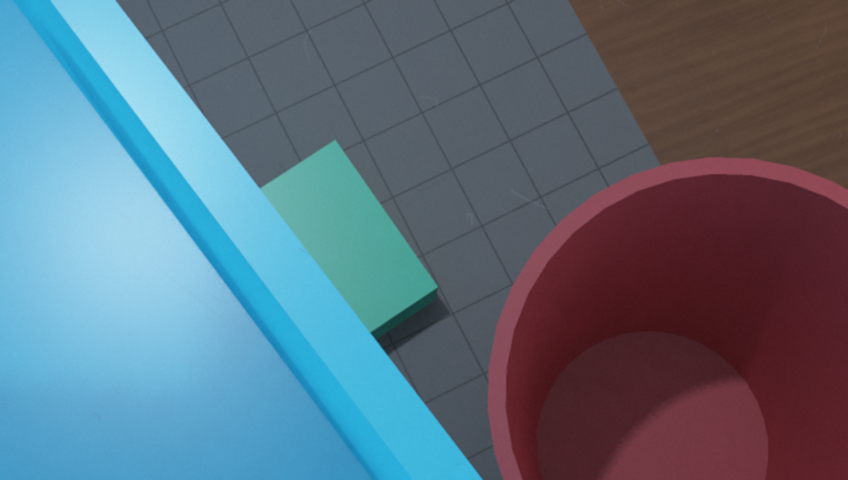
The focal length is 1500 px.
<question>Work out how far the block at (352, 239) is from the camera's viewpoint. Give it in mm. No need to be exact. Digits only.</question>
<answer>341</answer>
<question>Estimate the distance from the camera to the spot at pixel (729, 325). Give it in mm. No need to be exact. Digits only.</question>
<answer>328</answer>
<question>What is the depth value of the spot at pixel (90, 254) (mm)? No need to be exact. Digits only.</question>
<answer>350</answer>
